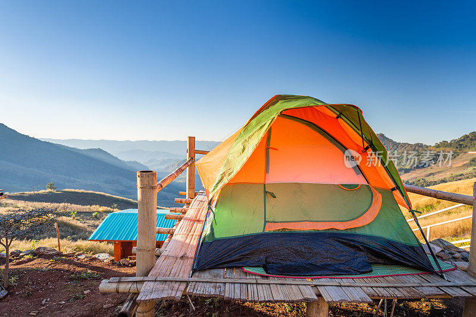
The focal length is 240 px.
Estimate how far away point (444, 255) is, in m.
3.979
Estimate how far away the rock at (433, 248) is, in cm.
420.7
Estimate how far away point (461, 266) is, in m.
3.002
